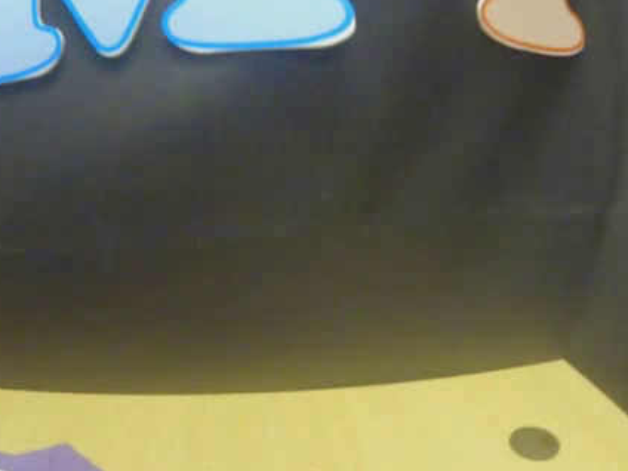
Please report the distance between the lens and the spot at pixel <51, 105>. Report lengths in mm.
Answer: 328 mm
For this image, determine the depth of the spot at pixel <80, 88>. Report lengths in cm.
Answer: 32.9 cm
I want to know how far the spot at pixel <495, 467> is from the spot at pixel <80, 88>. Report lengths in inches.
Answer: 18.9 in
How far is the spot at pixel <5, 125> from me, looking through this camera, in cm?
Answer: 32.4 cm
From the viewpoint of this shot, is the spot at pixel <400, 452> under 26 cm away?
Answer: No
